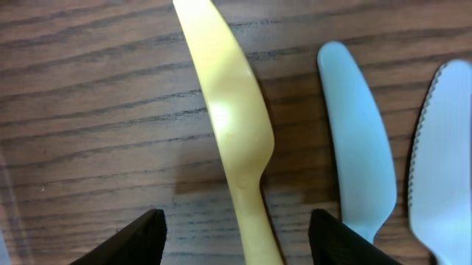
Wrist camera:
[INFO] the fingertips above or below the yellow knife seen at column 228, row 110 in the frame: below
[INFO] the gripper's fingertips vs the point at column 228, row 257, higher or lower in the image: higher
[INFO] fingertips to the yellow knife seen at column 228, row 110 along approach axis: 2 centimeters
